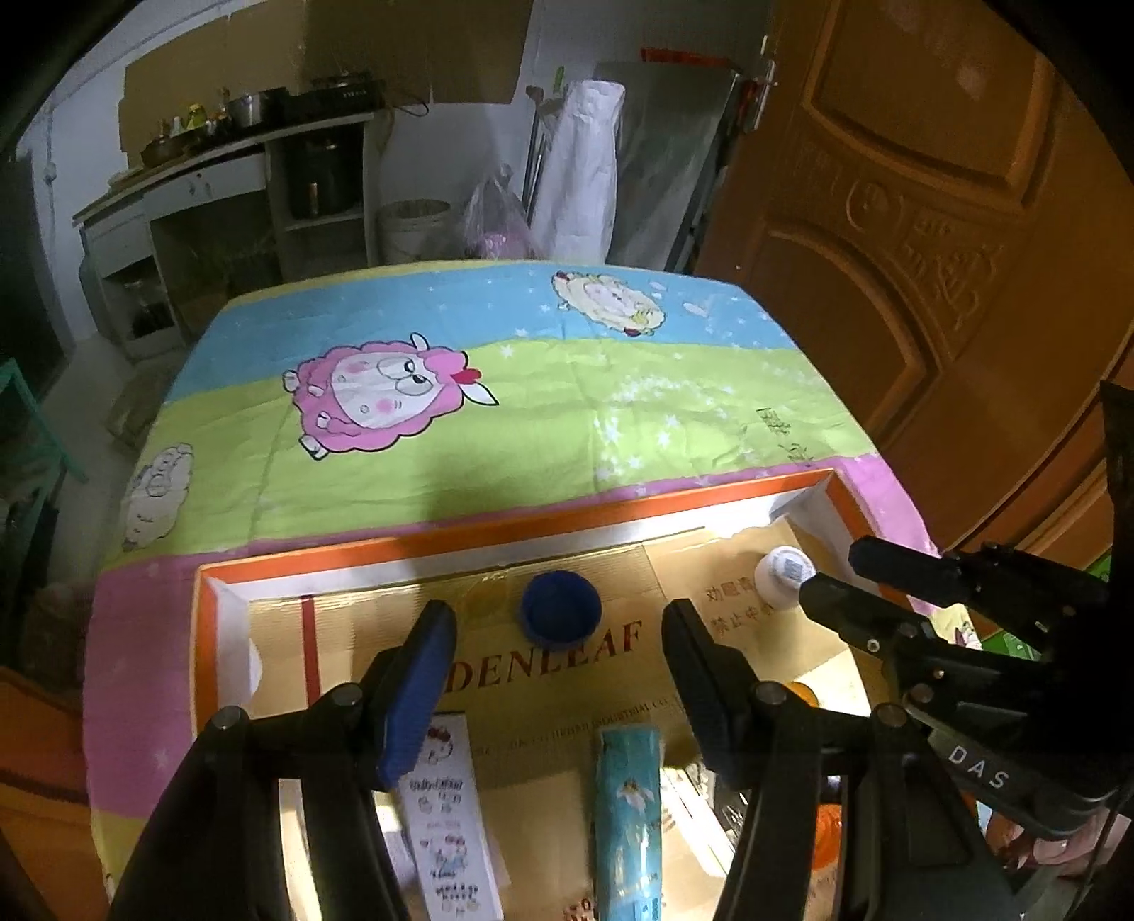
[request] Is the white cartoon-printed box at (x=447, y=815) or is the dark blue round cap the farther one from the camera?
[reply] The dark blue round cap.
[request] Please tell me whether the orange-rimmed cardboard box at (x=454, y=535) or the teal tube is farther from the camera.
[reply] The orange-rimmed cardboard box.
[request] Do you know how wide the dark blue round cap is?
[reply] 1.2 inches.
